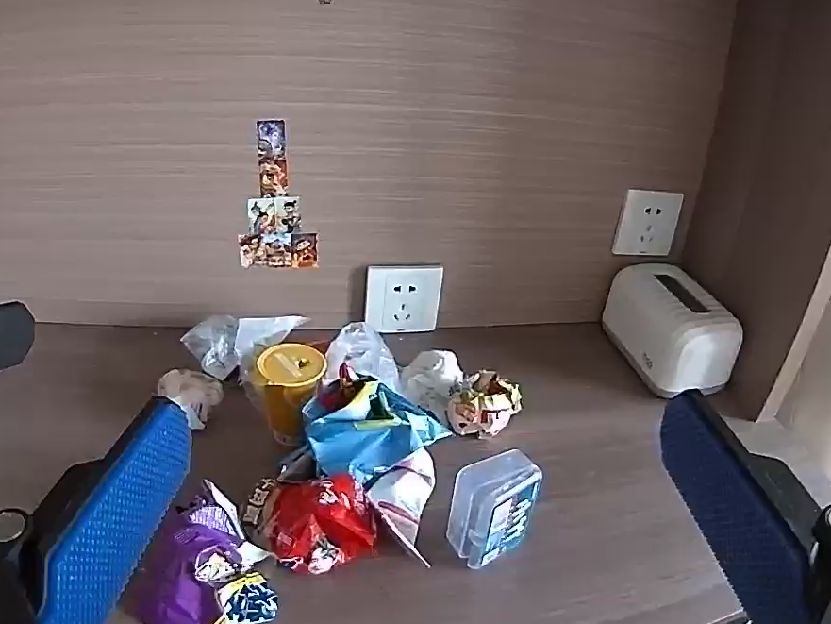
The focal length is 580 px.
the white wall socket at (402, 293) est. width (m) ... 0.083
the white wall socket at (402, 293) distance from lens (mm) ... 651
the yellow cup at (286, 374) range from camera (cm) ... 45.0
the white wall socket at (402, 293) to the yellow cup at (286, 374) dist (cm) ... 22.5
